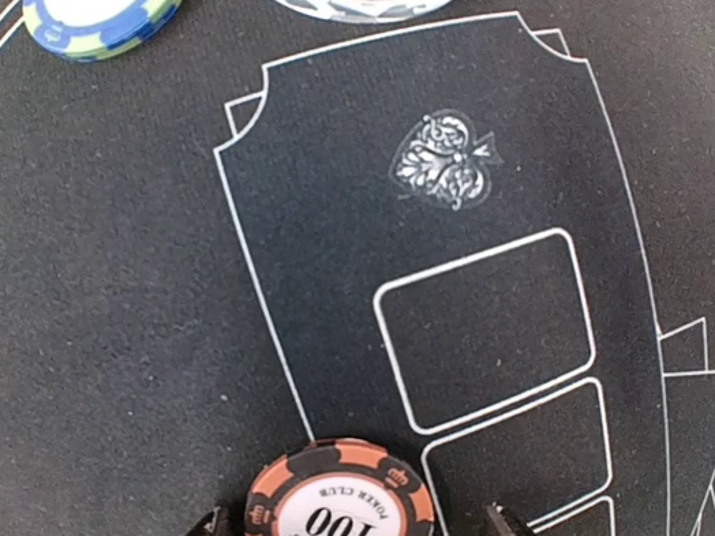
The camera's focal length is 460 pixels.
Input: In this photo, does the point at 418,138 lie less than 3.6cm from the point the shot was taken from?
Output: No
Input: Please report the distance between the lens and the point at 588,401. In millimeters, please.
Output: 96mm
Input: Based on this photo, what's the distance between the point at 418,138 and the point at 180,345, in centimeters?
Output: 6.3cm
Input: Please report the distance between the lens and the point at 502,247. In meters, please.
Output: 0.093m
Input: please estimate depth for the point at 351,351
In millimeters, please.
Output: 90mm
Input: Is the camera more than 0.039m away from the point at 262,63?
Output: Yes
